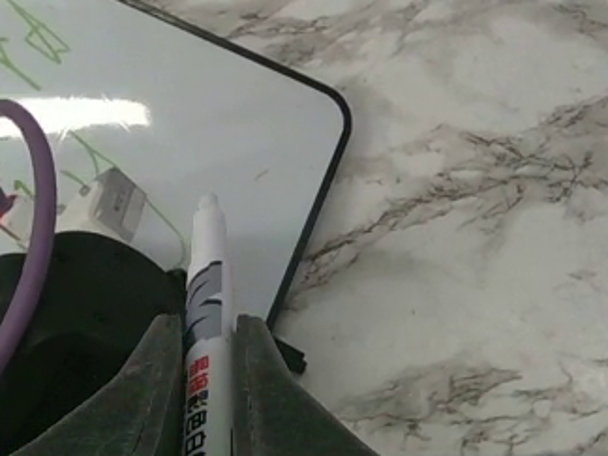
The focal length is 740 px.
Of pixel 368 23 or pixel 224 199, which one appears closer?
pixel 224 199

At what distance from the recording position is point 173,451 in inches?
3.15

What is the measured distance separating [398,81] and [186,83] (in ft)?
0.472

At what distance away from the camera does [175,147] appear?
467 millimetres

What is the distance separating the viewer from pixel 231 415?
0.093 m

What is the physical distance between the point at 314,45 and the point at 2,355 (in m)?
0.388

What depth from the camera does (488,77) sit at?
489 mm

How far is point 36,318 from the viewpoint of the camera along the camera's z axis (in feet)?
0.688

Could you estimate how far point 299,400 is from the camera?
100 millimetres

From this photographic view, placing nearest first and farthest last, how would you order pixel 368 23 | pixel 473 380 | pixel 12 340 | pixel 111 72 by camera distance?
pixel 12 340 < pixel 473 380 < pixel 111 72 < pixel 368 23

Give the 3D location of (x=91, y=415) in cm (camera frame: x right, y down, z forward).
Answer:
(-2.7, 2.4, 9.1)

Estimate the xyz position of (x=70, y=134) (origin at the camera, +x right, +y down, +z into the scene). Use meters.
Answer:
(-0.148, -0.060, 0.458)

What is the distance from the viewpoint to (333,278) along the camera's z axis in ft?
1.566

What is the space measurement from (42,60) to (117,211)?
16.1cm

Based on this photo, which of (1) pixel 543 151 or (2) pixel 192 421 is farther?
(1) pixel 543 151

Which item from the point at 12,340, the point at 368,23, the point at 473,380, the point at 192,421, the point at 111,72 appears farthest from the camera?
the point at 368,23

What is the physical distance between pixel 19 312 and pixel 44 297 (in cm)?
1.2

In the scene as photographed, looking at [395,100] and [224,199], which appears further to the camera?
[395,100]

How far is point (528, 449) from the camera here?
0.412 meters

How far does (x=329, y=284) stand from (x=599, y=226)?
0.536 ft

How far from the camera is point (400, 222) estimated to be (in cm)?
47.6

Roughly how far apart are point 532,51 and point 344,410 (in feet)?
0.843

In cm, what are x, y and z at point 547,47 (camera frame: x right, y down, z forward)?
(15.4, -11.5, 48.3)
